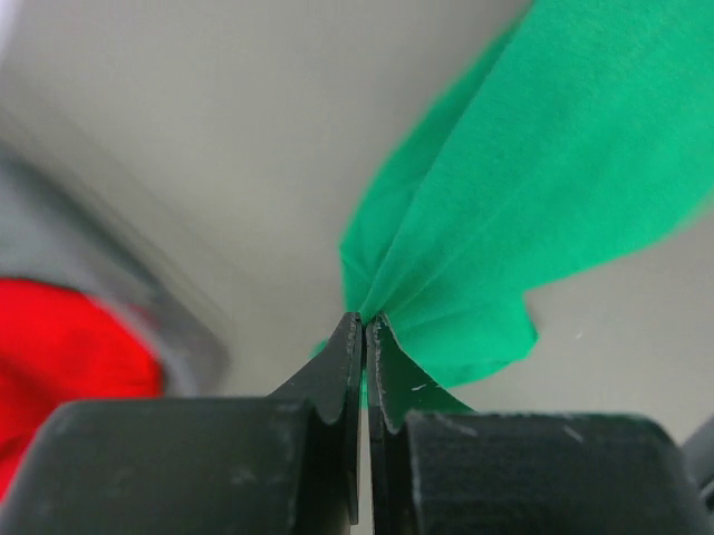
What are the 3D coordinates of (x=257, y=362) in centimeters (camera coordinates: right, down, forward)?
(-9.1, 8.2, 37.6)

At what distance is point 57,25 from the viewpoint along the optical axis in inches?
15.56

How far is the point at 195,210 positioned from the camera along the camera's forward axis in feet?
1.227

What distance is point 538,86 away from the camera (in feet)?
0.759

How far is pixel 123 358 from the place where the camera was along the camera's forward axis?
376mm

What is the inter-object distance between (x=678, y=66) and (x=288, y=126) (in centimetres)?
24.7

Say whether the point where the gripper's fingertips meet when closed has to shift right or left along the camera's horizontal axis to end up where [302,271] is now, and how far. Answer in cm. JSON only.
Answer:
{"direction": "left", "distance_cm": 4.9}

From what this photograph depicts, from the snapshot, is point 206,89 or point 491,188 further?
point 206,89

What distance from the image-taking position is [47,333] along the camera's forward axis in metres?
0.366

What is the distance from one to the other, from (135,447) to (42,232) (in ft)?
1.407

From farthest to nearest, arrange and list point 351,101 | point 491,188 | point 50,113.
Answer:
point 50,113
point 351,101
point 491,188

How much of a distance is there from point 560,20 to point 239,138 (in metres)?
0.239

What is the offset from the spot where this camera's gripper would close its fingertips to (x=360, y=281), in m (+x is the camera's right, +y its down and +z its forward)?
(-0.002, -0.009, 0.178)

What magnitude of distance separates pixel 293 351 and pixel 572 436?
34.3 centimetres

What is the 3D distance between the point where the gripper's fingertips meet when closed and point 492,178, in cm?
13.7

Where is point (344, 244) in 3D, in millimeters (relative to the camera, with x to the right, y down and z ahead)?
(-14, -18, 332)

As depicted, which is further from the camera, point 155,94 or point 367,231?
point 155,94

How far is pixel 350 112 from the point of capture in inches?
12.43

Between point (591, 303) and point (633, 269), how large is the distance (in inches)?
1.28

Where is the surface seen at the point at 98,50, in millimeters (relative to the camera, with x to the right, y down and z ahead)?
(-236, -194, 384)

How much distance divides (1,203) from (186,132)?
0.561ft

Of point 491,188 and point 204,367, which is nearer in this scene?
point 491,188

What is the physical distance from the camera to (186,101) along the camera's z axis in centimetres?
36.1

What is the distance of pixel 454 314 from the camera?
0.278m

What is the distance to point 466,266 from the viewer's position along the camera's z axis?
0.852 feet

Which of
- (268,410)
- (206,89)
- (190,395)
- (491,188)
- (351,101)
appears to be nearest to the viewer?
(268,410)

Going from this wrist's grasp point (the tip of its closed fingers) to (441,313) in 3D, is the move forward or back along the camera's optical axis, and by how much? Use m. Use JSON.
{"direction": "forward", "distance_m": 0.122}
